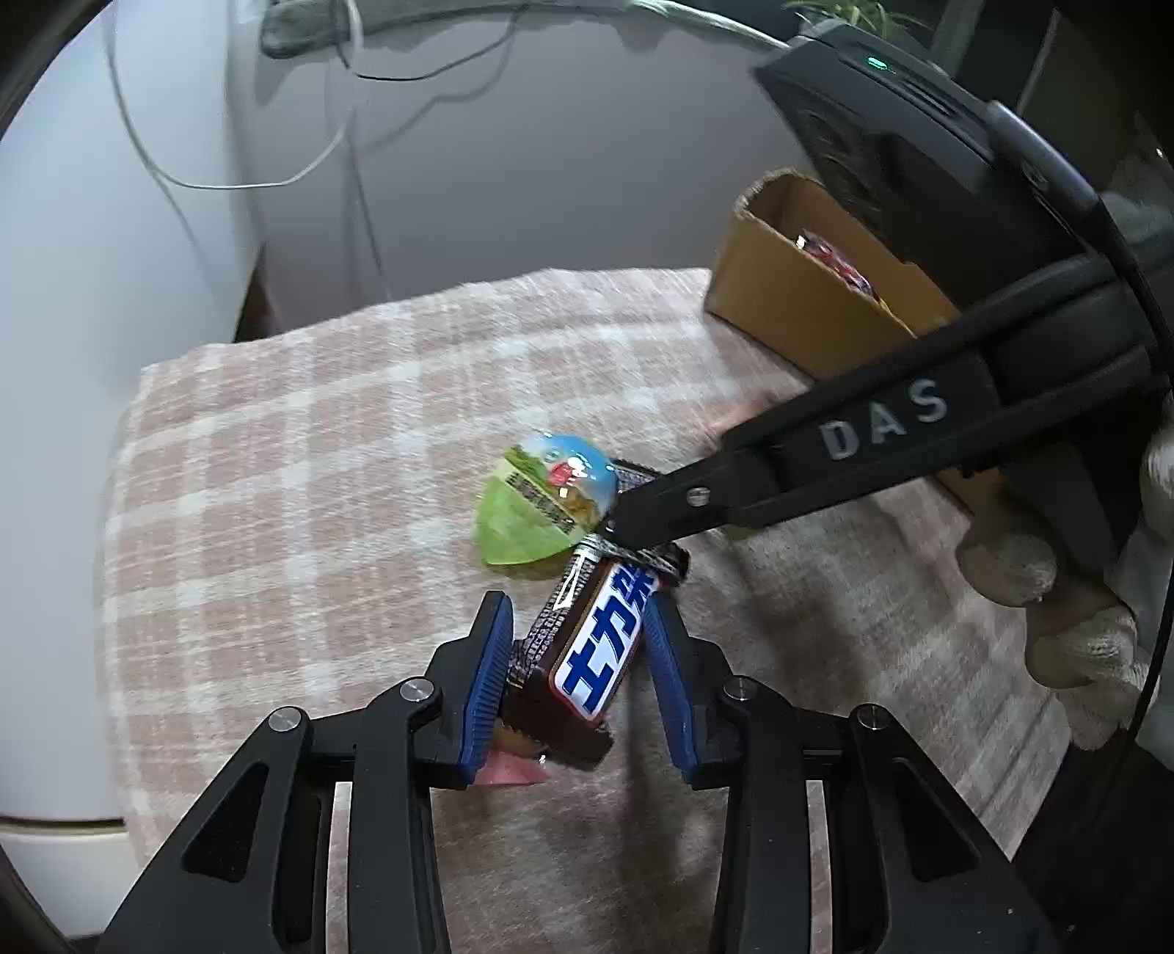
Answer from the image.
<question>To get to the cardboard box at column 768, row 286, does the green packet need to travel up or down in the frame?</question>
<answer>Up.</answer>
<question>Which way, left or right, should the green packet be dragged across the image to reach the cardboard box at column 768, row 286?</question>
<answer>Right.</answer>
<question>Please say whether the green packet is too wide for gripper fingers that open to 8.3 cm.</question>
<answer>Nope.</answer>
